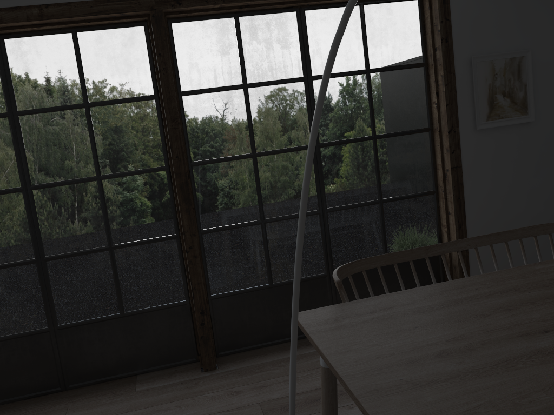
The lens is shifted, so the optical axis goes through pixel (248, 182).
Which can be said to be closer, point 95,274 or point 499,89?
point 95,274

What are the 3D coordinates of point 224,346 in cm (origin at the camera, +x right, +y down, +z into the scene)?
(-16, 107, 311)

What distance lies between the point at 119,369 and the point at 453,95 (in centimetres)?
274

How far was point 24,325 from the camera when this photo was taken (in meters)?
2.86

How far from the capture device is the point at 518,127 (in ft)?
10.5

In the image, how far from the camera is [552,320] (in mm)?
1488

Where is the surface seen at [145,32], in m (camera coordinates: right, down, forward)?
(-0.61, -0.88, 2.82)

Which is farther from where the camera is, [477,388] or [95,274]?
[95,274]

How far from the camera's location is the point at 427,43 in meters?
3.14

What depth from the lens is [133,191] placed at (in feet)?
9.51

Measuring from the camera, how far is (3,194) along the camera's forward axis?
9.06 ft

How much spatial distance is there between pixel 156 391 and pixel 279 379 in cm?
73

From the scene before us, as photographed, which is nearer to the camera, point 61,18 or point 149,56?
point 61,18

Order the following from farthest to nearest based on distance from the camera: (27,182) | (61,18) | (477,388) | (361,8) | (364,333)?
(361,8)
(27,182)
(61,18)
(364,333)
(477,388)

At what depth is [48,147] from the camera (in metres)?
2.78

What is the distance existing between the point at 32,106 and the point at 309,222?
1.82 meters

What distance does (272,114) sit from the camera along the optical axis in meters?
3.02

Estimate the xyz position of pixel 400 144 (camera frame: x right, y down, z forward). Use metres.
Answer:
(1.01, -0.25, 3.20)

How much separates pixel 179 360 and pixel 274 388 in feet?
2.33

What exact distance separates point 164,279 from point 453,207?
194cm

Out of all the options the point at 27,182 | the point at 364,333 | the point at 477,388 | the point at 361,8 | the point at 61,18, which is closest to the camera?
the point at 477,388

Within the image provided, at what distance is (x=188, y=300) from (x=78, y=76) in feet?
4.97

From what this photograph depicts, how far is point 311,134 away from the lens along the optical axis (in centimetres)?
129
